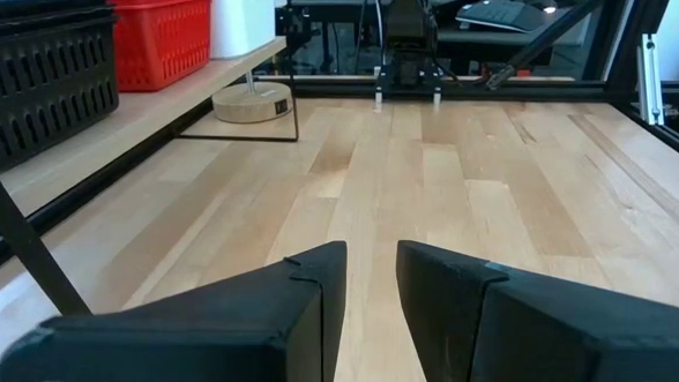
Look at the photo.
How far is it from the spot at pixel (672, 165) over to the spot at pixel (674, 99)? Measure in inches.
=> approx. 10.4 inches
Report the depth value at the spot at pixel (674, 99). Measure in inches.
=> approx. 27.1 inches
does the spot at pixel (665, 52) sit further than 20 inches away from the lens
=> yes
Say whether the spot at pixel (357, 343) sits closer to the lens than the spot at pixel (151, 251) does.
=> yes
